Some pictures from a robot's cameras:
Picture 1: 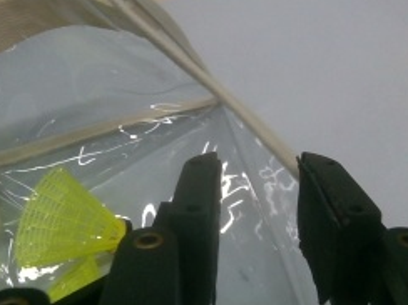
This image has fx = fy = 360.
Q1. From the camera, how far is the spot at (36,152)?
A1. ~295 mm

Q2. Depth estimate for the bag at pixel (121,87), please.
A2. ~325 mm

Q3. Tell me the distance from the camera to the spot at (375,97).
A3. ~371 mm

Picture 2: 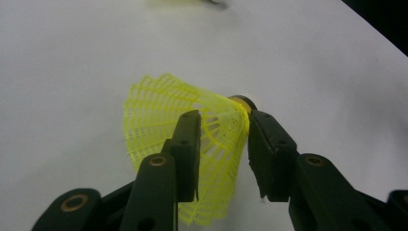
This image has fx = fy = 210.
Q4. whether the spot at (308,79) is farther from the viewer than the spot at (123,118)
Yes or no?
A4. Yes

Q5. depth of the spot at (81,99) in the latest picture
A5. ~118 mm

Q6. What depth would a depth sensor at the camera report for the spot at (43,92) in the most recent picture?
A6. ~112 mm

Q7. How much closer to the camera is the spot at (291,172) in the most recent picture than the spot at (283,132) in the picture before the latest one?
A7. 269 mm

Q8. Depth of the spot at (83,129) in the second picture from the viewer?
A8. ~111 mm

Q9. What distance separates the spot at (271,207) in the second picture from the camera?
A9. ~130 mm

